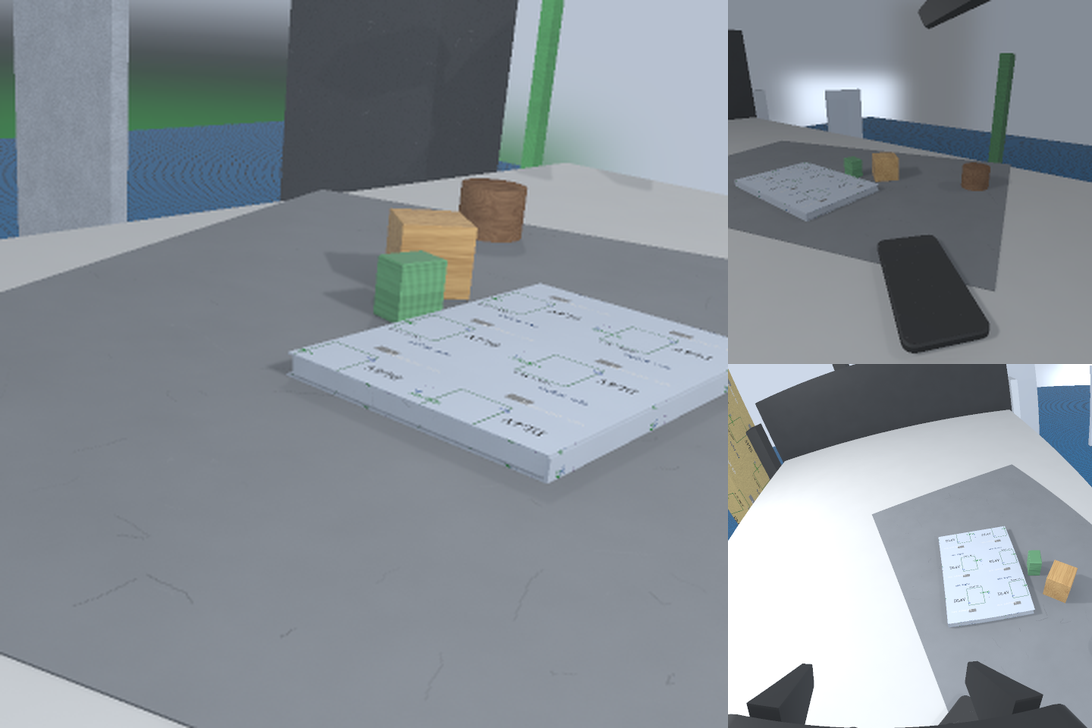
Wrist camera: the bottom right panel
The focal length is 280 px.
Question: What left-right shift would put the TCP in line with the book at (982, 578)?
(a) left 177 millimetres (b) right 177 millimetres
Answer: b

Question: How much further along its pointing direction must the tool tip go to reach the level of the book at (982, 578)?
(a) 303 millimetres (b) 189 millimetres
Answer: a

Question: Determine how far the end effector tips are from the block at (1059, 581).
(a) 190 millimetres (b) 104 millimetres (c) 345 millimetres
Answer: c

